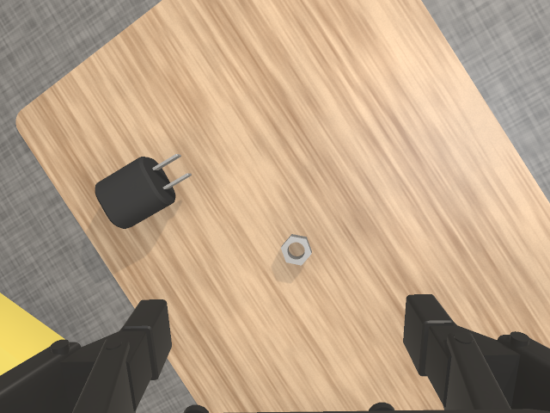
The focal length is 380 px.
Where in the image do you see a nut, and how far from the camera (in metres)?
(291, 257), 0.229 metres

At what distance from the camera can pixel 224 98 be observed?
23.2 cm

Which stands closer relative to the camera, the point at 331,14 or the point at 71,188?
the point at 331,14

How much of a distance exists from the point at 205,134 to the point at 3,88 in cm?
13.8

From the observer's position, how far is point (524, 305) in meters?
0.223

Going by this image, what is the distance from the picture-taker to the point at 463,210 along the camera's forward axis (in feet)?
0.729

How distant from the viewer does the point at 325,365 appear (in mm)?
240

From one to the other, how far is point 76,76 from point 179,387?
211 millimetres

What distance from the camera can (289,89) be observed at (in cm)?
22.7

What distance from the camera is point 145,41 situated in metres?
0.234

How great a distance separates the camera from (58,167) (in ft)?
0.814

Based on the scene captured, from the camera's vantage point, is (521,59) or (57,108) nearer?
(521,59)

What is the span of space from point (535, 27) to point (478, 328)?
0.564ft

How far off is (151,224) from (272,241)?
0.256ft

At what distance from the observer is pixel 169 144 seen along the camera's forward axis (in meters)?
0.238

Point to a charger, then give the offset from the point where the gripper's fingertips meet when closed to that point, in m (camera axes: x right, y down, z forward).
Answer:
(137, 191), offset (-0.081, -0.049, 0.080)

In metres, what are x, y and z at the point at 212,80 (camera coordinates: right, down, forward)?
(-0.038, -0.076, 0.232)

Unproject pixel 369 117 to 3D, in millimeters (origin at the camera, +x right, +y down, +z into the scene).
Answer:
(55, -52, 223)

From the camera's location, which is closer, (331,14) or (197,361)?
(331,14)
